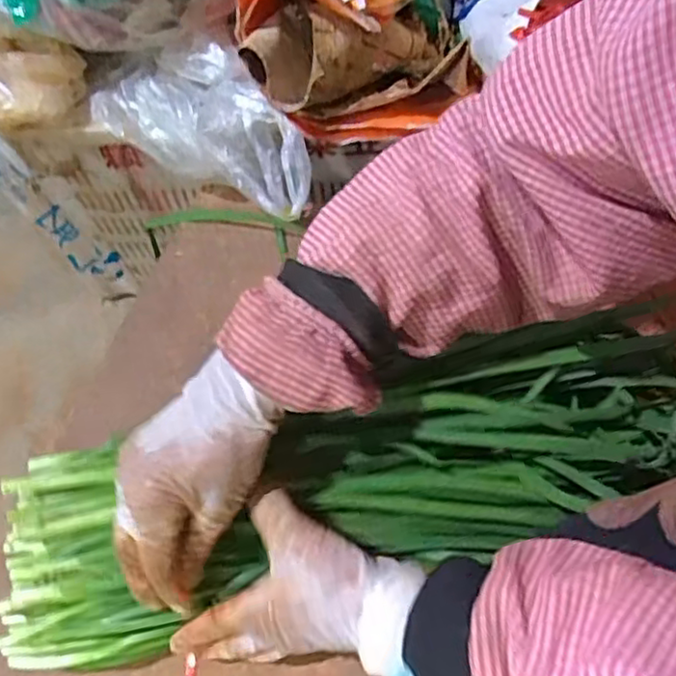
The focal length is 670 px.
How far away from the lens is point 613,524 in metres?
0.336

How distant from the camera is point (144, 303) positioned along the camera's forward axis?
565mm

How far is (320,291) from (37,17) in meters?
0.389

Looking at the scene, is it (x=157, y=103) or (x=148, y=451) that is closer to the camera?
(x=148, y=451)

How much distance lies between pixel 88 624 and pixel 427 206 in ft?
1.002

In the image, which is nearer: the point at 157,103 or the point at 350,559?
the point at 350,559

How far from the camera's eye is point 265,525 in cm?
35.1

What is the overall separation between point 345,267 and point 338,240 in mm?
15

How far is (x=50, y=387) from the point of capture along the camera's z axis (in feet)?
2.855

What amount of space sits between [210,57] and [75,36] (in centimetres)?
11.3

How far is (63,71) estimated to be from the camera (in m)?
0.592

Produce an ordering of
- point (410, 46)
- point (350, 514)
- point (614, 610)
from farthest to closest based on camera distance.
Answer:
point (410, 46) → point (350, 514) → point (614, 610)

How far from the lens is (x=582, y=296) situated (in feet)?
1.191

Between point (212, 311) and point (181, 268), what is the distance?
2.30 inches

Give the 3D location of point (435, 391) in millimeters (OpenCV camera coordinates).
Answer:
(61, 33, 422)

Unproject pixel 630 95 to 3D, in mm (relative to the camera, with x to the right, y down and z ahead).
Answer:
(119, -99, 275)

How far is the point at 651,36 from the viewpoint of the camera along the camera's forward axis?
262 millimetres

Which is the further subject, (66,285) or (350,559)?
(66,285)

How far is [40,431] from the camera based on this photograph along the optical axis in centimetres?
81.2

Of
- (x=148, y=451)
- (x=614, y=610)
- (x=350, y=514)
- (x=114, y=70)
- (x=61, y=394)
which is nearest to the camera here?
(x=614, y=610)

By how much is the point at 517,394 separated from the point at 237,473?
0.660 ft

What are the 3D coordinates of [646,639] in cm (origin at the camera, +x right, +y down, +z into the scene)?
(11.6, 11.4, 25.3)

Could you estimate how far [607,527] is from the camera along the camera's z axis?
0.335 meters
